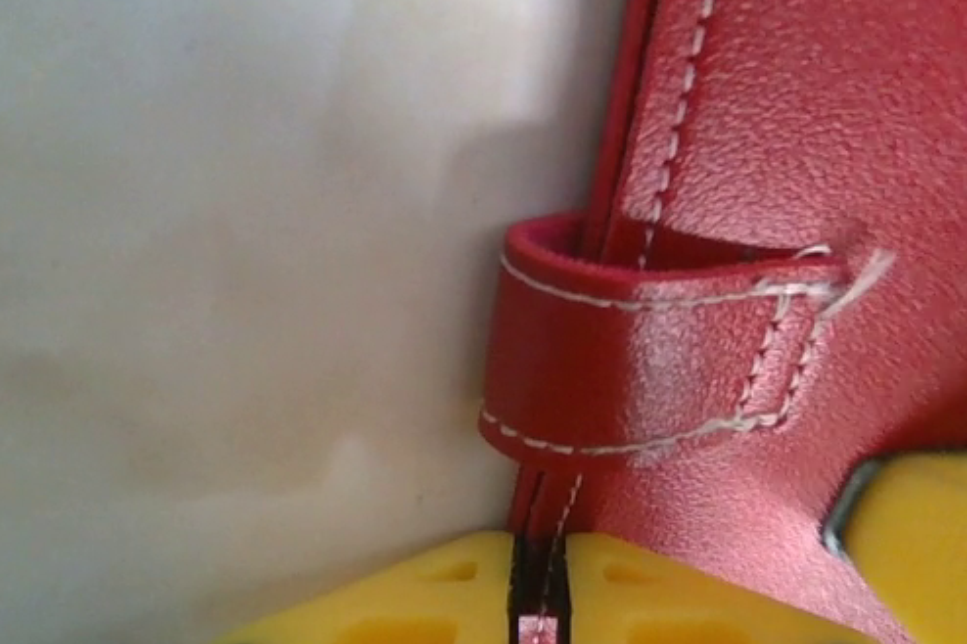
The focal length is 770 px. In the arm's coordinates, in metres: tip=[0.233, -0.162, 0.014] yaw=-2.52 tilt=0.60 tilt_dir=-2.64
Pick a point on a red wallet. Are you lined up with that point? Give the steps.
Red wallet: at (875, 230)
Going straight down, the gripper lands at: (541, 567)
Error right in the picture ≈ 0.032 m
Error up in the picture ≈ 0.043 m
Picture right, in the arm's axes = (cos(yaw), sin(yaw)) = (cos(-2.52), sin(-2.52)) = (-0.813, -0.582)
Picture up, in the arm's axes = (-sin(yaw), cos(yaw)) = (0.582, -0.813)
Move = error right × picture right + error up × picture up = 0.032 × (-0.813, -0.582) + 0.043 × (0.582, -0.813) = (-0.001, -0.054) m
Target = tip + move = (0.233, -0.162) + (-0.001, -0.054) = (0.232, -0.216) m
Distance to move = √((-0.001)² + (-0.054)²) = 0.054 m
Lined up (within 0.02 m)? 0.054 ≥ 0.02, so no
